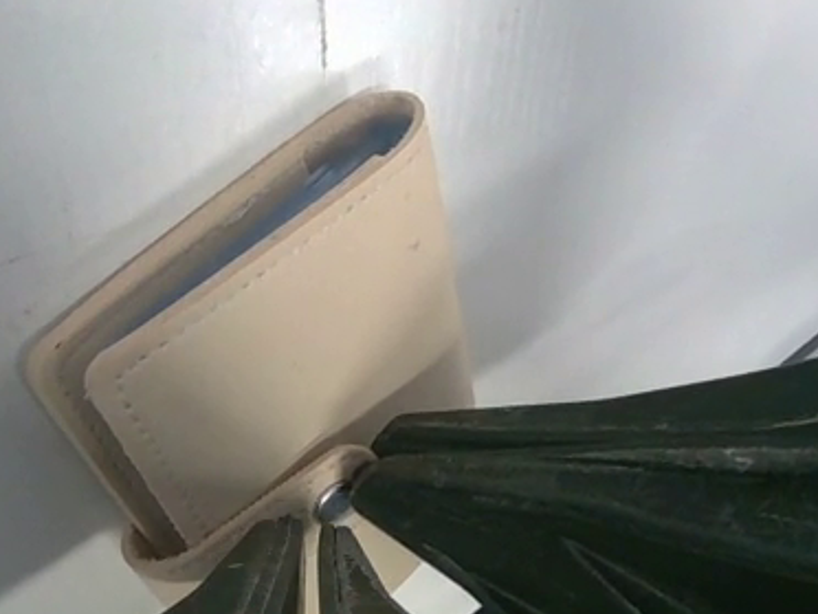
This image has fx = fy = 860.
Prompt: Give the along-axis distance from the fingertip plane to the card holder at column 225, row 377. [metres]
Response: 0.009 metres

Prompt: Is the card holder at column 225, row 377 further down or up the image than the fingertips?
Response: up

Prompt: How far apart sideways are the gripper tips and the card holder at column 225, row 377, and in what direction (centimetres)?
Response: 1.2 centimetres left

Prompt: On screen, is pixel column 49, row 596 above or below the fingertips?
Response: below

